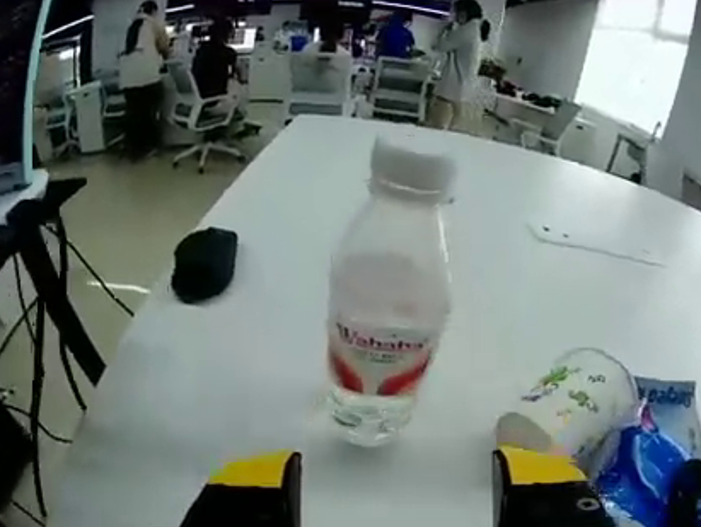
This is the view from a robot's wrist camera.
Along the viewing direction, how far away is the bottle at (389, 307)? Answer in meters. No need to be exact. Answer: 0.13 meters
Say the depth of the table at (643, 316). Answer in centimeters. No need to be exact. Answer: 33 centimeters
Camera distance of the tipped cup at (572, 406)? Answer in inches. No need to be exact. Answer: 6 inches
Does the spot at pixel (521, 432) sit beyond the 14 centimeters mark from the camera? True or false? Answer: true
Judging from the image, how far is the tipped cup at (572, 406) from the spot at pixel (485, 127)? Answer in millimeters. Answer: 3330 millimeters
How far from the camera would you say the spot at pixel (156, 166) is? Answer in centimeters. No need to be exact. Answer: 268 centimeters
